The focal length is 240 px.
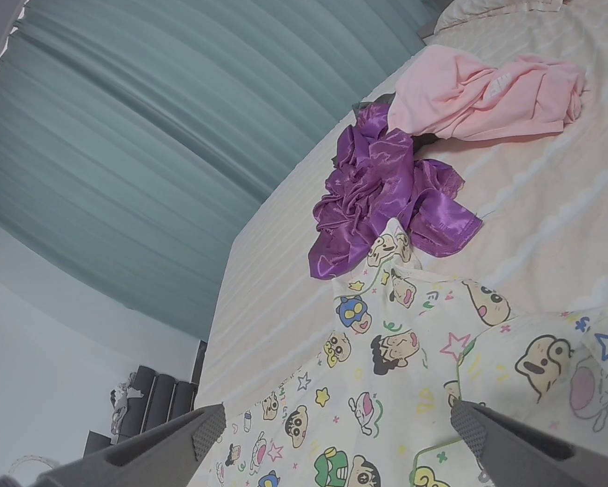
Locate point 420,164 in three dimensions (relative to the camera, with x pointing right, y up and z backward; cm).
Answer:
(17.5, 12.7, -34.4)

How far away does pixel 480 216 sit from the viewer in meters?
0.232

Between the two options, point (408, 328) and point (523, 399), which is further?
point (408, 328)

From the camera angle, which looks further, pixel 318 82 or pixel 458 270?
pixel 318 82

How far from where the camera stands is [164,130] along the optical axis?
1.307m

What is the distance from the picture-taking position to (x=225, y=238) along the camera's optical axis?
5.659 feet

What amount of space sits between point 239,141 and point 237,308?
3.519ft

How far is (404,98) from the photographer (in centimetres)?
35.0

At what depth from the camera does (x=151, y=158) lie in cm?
138.4

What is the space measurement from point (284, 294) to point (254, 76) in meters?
1.276

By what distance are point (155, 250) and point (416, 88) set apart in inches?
75.79

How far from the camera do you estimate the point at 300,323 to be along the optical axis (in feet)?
1.277

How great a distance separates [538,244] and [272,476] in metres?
0.405

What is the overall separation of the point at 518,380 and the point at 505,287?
9.1 centimetres

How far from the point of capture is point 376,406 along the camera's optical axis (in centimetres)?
18.2

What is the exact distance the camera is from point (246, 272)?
2.715 ft

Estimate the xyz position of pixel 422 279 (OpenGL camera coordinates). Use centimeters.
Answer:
(11.5, -3.2, -21.5)

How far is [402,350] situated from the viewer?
0.213 m

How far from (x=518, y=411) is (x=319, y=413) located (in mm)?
214

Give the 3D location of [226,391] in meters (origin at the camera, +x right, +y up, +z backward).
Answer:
(-0.181, -0.321, -0.465)

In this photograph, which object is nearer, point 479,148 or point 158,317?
point 479,148

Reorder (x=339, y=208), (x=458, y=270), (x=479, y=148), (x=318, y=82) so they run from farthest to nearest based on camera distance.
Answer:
(x=318, y=82) → (x=339, y=208) → (x=479, y=148) → (x=458, y=270)

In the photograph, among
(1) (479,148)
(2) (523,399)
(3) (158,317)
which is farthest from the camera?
(3) (158,317)
